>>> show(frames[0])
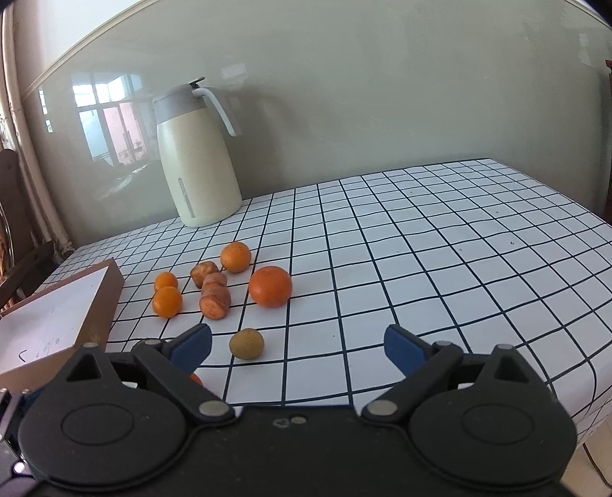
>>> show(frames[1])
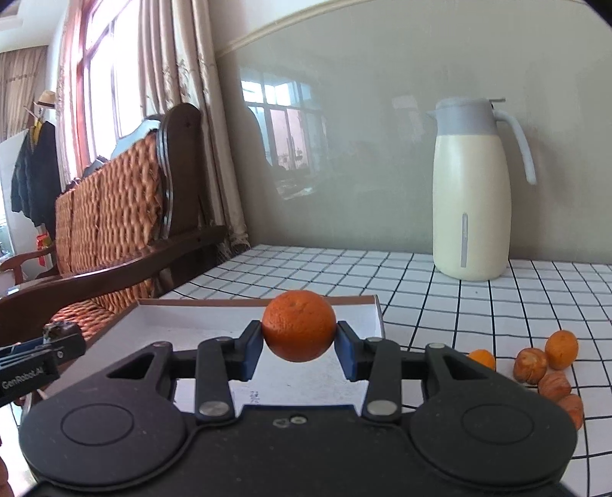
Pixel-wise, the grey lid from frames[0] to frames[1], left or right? right
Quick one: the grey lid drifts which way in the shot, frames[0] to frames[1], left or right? right
